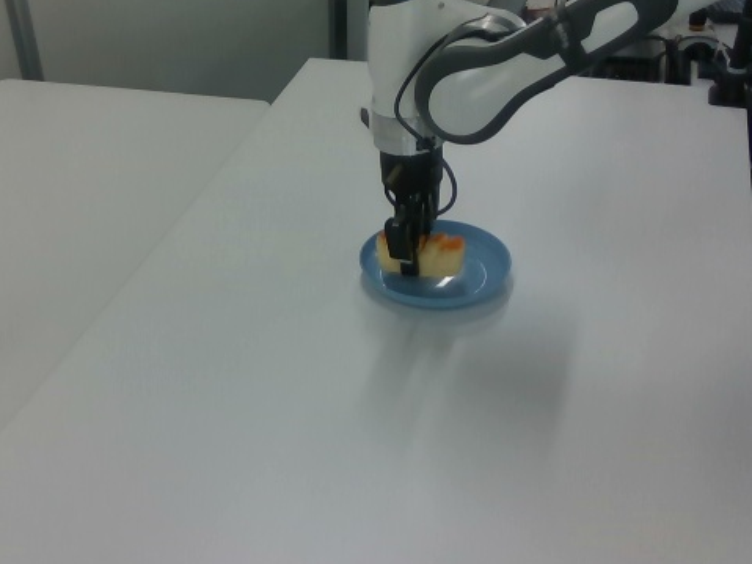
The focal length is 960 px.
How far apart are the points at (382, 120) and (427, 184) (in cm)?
9.9
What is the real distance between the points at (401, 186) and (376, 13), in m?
0.21
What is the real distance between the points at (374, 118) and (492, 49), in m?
0.20
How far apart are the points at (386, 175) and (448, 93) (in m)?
0.21
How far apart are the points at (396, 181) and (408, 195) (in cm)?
2.3
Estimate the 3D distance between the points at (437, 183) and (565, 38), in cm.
27.6
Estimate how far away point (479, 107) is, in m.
0.95
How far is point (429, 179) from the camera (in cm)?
113.5
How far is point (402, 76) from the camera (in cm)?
105.0
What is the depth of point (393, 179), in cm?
114.3
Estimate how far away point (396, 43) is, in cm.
103.2
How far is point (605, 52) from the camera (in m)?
0.90
